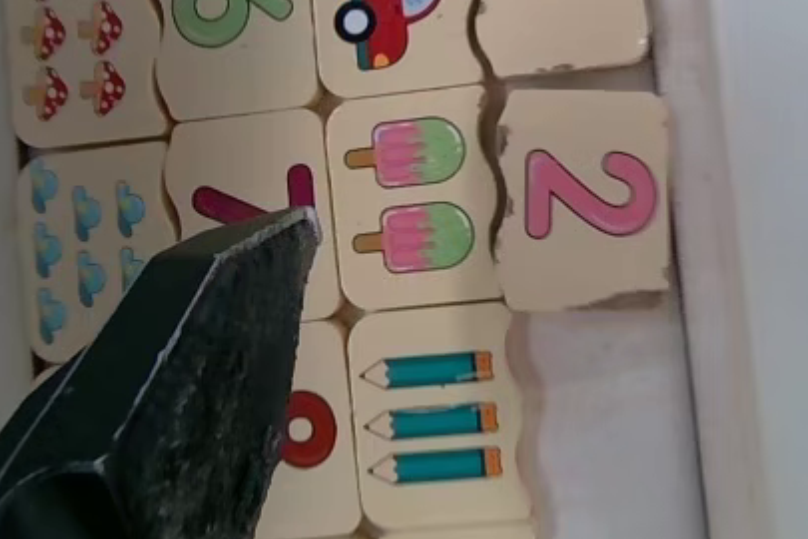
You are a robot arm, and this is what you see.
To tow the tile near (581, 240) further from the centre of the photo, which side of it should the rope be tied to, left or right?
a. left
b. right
b. right
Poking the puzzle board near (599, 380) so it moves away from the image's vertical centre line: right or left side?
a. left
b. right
a. left
